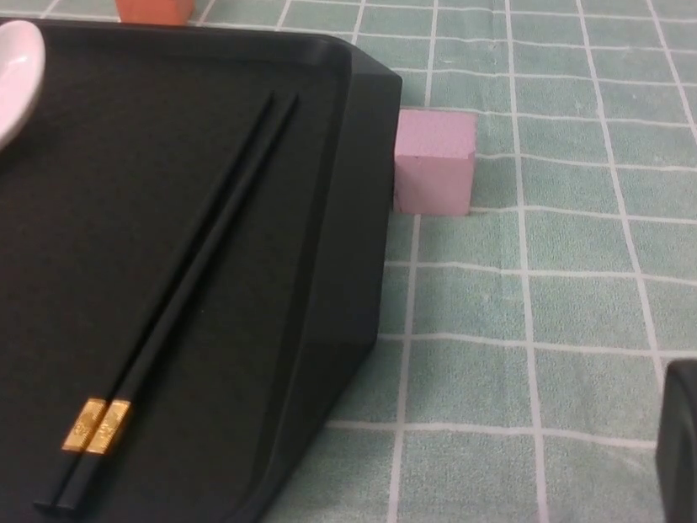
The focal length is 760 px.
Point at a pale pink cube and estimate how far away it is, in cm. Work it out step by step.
Position in the image: (433, 163)
Edges: (431, 215), (437, 110)
Span in the image = √((437 - 431)² + (215 - 110)²) = 105 px
True span ≈ 4.8 cm
Distance = focal length · true span / span in the image = 760 · 4.8 / 105 = 34.7 cm
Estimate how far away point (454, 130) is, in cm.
34.3
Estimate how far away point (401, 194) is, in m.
0.343
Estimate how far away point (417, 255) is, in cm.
32.8
